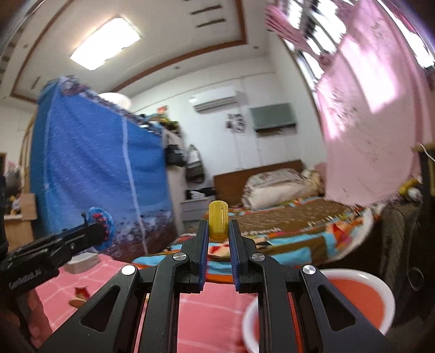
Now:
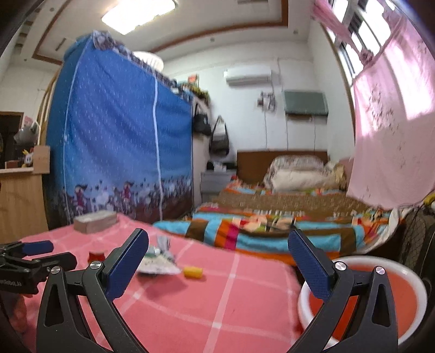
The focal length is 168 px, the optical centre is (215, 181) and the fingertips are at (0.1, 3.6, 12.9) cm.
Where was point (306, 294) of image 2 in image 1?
[252, 313]
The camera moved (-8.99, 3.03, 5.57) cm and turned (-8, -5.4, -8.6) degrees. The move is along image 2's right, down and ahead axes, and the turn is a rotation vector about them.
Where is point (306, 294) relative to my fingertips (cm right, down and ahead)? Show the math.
In image 1: (252, 313)
Lens distortion: too large to triangulate
Depth ≈ 18.9 cm
Right of the camera ≈ 14.2 cm
Down from the camera ≈ 17.8 cm
Offset = (right, down, depth) − fingertips = (14.2, 17.8, 18.9) − (0.1, 3.6, 12.9) = (14.1, 14.2, 6.0) cm
If I closed now, would that point be between the fingertips? no
